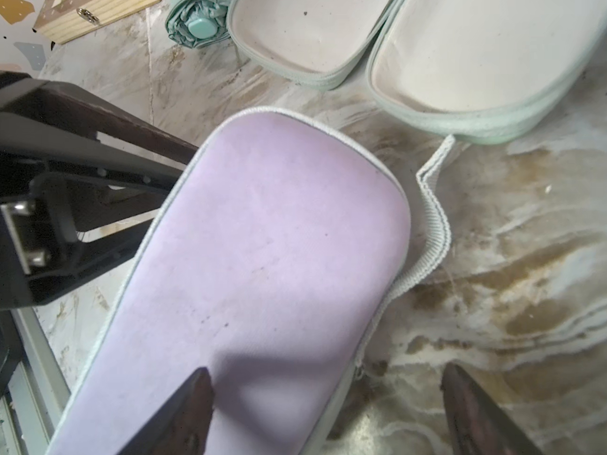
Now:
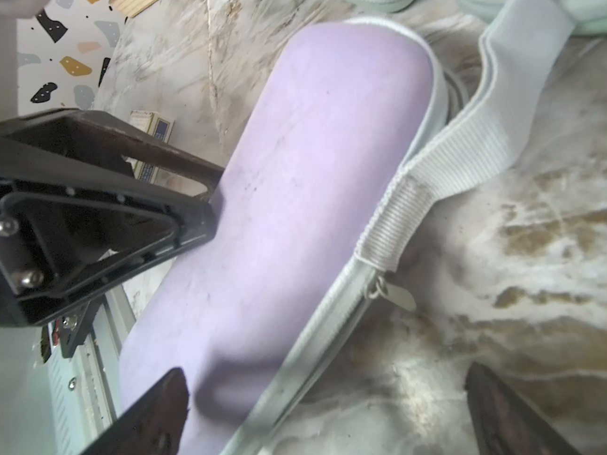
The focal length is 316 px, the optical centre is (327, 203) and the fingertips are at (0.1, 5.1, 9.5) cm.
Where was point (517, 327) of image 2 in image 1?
[423, 369]
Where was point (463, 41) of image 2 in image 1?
[380, 124]
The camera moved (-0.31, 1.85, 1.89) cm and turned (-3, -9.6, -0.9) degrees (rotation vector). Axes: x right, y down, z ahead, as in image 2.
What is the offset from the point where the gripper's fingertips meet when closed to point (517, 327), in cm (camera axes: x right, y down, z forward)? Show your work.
Same point in image 1: (423, 369)
Lens distortion: small
Without the rotation = (423, 369) rotated by (3, 9.6, 0.9) degrees = (478, 361)
Parallax in x = 478 − 517 = -39 px
Pixels from centre = 478 − 327 = 151 px
Depth = (focal length × move right − pixels from centre × move ahead) ÷ parallax = (316 × (-0.31) − 151 × 1.89) ÷ (-39) = (-97.96 − 285.39) ÷ (-39) = -383.35 ÷ (-39) = 9.8 cm
Right of the camera ≈ 5.9 cm
Down from the camera ≈ 3.6 cm
Offset = (right, down, depth) − fingertips = (5.9, 3.6, 9.8) − (0.1, 5.1, 9.5) = (5.8, -1.5, 0.3) cm
Between the fingers? no
